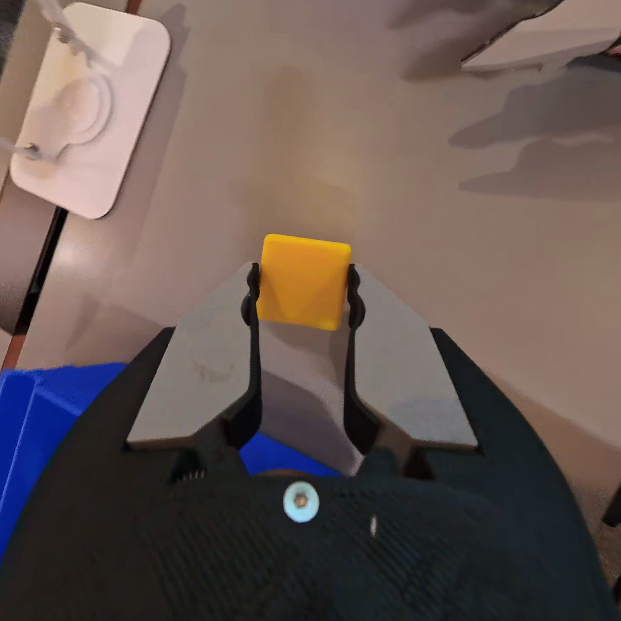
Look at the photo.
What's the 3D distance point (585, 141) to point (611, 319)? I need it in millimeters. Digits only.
137

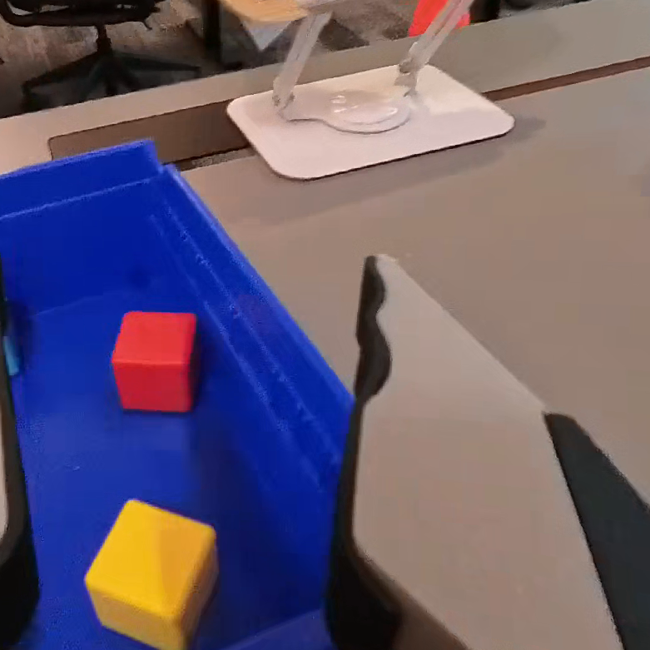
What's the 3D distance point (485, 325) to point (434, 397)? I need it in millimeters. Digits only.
357

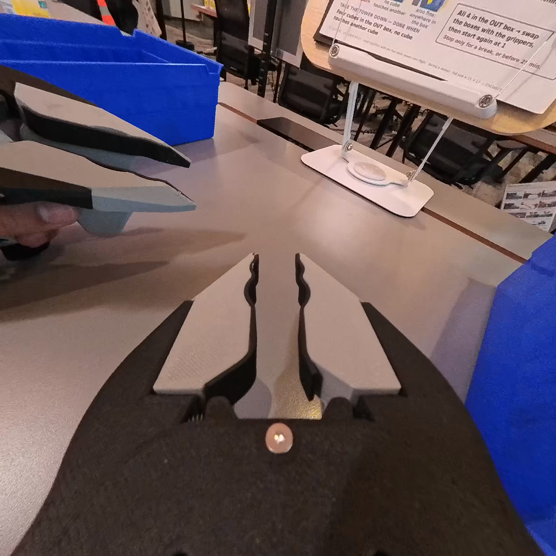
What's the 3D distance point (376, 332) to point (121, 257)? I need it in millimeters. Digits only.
226

